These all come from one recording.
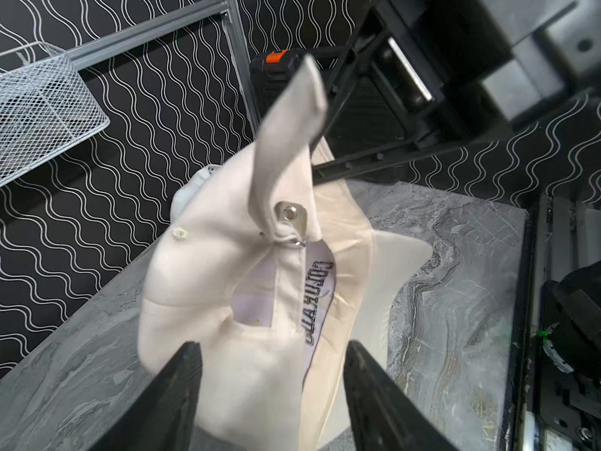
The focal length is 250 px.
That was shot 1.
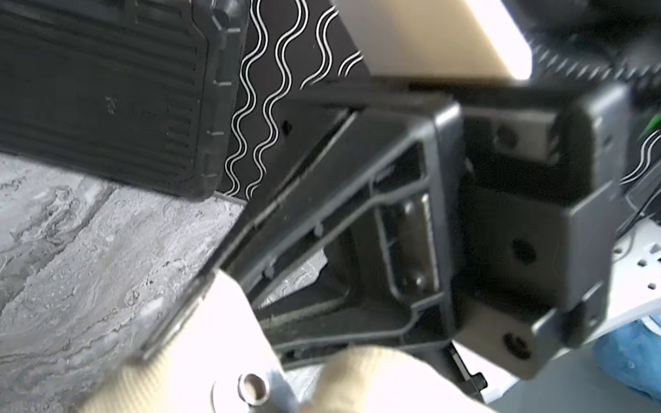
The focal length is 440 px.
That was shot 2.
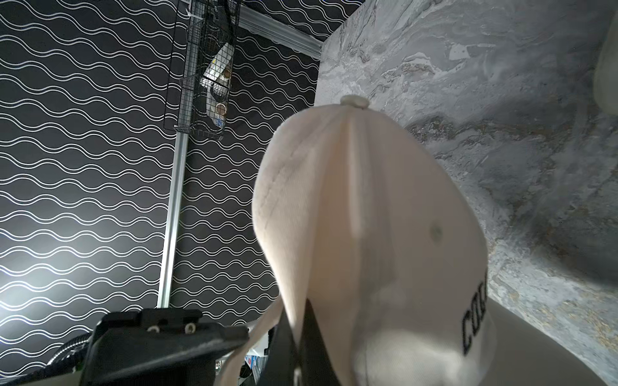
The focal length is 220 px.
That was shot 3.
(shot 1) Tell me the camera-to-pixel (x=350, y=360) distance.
The camera sees pixel (x=350, y=360) at a depth of 9.2 centimetres.
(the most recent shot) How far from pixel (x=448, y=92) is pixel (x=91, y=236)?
The distance of pixel (x=91, y=236) from pixel (x=448, y=92) is about 86.1 centimetres.
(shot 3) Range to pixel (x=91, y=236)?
Pixel (x=91, y=236) is at a depth of 58.1 centimetres.
